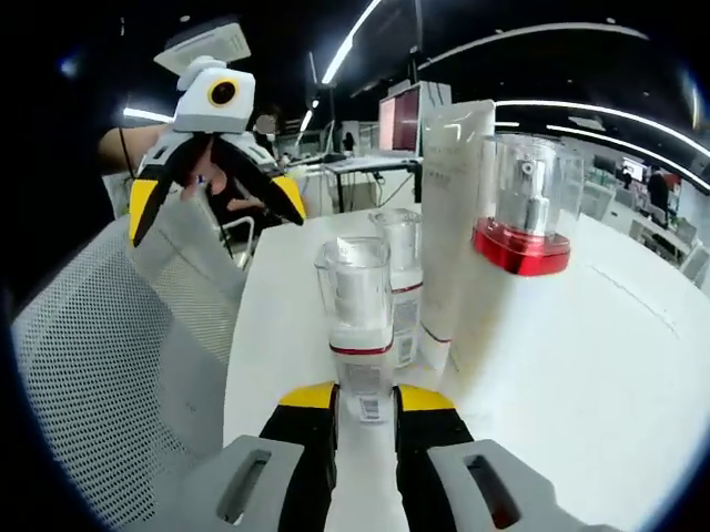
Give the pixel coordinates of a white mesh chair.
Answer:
(111,366)

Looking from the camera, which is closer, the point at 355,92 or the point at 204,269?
the point at 204,269

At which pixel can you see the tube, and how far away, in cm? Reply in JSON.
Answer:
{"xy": [455, 212], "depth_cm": 11.8}

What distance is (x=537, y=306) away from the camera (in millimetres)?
76

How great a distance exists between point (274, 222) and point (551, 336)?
162.5 centimetres

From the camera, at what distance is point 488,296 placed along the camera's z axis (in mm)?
85

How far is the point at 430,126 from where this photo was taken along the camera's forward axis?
0.393 ft

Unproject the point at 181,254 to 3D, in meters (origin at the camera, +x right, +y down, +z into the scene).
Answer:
(-0.236, -0.028, 0.223)

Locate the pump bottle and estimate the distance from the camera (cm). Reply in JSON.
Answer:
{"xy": [524, 205], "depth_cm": 6.8}

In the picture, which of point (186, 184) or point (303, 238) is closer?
point (186, 184)

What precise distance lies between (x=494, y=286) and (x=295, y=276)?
0.29 m

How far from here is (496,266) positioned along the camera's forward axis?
0.257ft

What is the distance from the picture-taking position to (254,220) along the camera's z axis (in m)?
1.43

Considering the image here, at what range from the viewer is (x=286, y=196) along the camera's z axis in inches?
6.73

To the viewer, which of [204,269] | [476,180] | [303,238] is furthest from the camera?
[303,238]

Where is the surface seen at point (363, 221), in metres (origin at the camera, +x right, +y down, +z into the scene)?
(-0.015, -0.129, 0.535)

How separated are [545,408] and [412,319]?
0.444ft

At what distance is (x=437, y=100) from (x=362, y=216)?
4603mm

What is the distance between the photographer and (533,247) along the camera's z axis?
0.07 meters

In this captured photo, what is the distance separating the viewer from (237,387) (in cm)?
16.3
